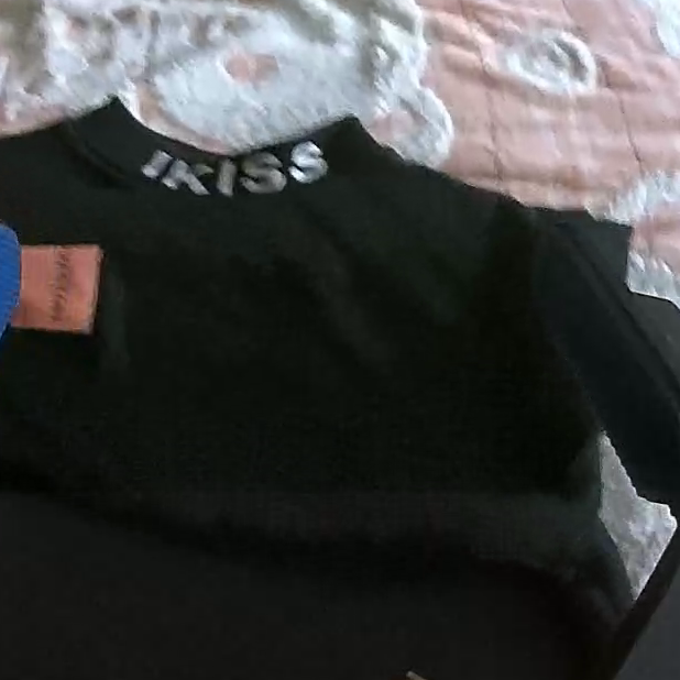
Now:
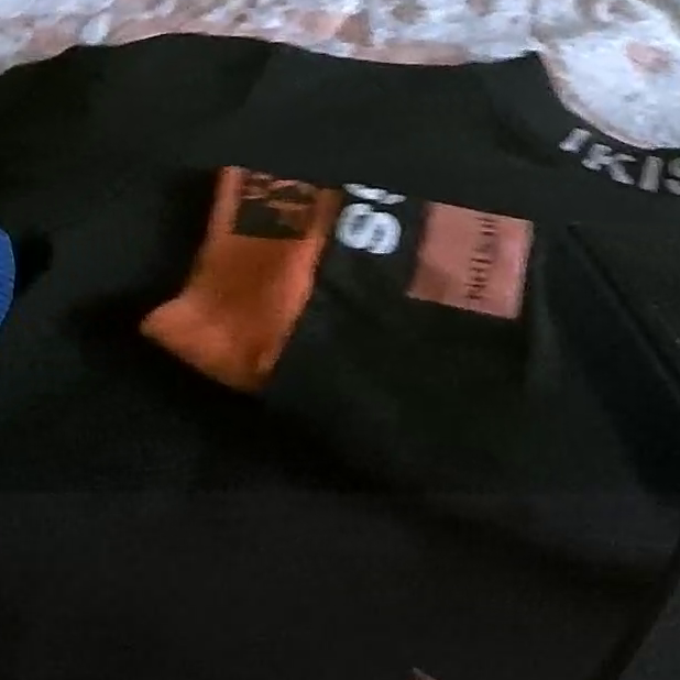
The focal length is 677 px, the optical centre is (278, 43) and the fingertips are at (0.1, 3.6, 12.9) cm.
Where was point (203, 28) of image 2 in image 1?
out of view
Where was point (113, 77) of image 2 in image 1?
out of view
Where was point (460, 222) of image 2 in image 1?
[43, 259]
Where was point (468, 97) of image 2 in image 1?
[54, 149]
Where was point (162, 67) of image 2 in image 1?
out of view
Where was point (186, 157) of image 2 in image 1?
out of view
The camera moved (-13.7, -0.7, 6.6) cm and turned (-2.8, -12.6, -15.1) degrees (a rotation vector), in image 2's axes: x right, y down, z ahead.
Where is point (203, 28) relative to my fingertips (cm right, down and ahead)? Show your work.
Same point in image 1: out of view, so can't triangulate
Depth ≈ 37.7 cm
Right of the camera = (x - centre x) · depth / focal length = (203 - 278) · 37.7 / 677 = -4.2 cm
Down from the camera = (y - centre y) · depth / focal length = (28 - 43) · 37.7 / 677 = -0.8 cm
From the fingertips = (right, down, depth) - fingertips = (-4.2, -0.8, 37.7) - (0.1, 3.6, 12.9) = (-4.3, -4.4, 24.8) cm
Would the fingertips close on that exact spot? no
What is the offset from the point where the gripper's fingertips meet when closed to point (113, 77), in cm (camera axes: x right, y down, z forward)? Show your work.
Same point in image 1: out of view, so can't triangulate
Depth ≈ 30.8 cm
Right of the camera = (x - centre x) · depth / focal length = (113 - 278) · 30.8 / 677 = -7.5 cm
Down from the camera = (y - centre y) · depth / focal length = (77 - 43) · 30.8 / 677 = 1.5 cm
From the fingertips = (right, down, depth) - fingertips = (-7.5, 1.5, 30.8) - (0.1, 3.6, 12.9) = (-7.6, -2.1, 17.9) cm
Would the fingertips close on that exact spot? no
